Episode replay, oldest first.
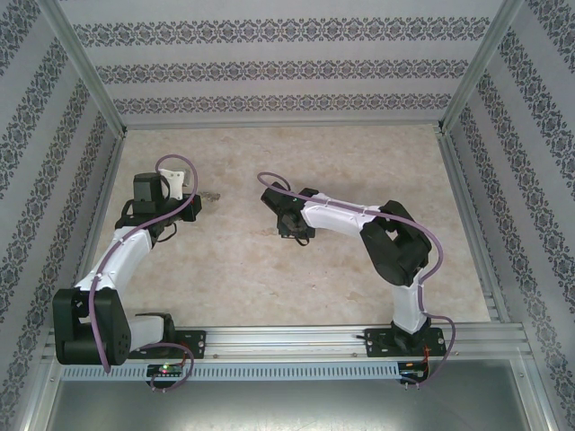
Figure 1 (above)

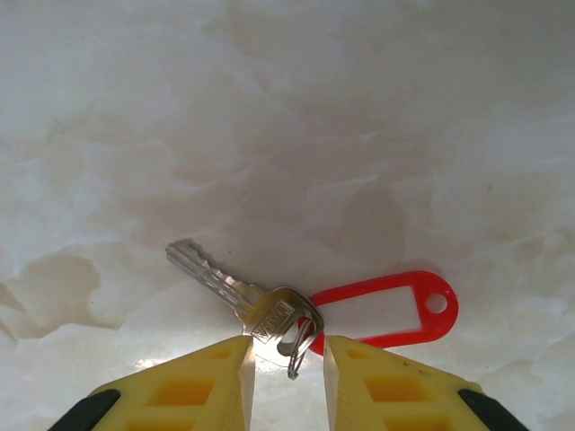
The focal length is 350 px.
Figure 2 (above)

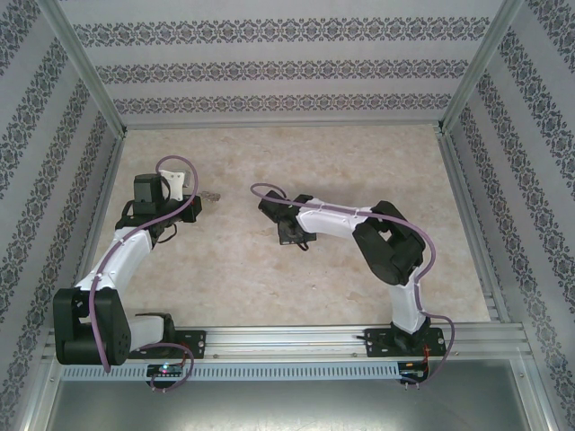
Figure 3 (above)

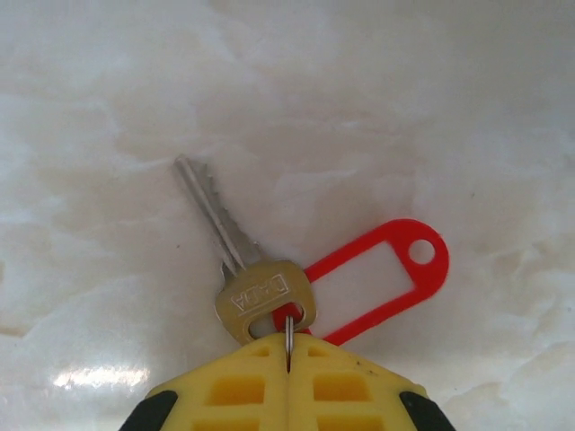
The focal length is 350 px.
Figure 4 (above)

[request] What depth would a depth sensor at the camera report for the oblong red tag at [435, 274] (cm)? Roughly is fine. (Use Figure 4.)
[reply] 10 cm.
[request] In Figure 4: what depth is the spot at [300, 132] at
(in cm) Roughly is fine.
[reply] 9 cm.
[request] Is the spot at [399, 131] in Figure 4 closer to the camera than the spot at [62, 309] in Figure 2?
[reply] Yes.
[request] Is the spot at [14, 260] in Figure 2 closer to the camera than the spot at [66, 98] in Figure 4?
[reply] No.
